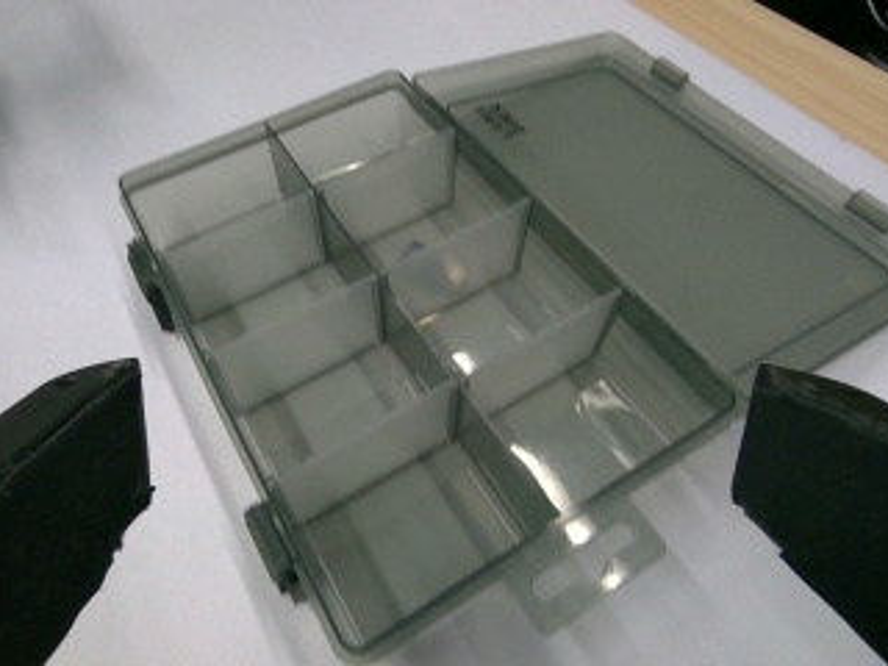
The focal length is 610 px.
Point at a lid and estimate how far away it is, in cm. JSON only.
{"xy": [770, 259], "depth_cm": 24.7}
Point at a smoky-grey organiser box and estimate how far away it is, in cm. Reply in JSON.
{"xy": [484, 267], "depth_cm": 23.6}
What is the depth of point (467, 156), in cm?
24.6
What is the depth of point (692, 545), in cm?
19.0
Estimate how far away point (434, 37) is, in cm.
35.3
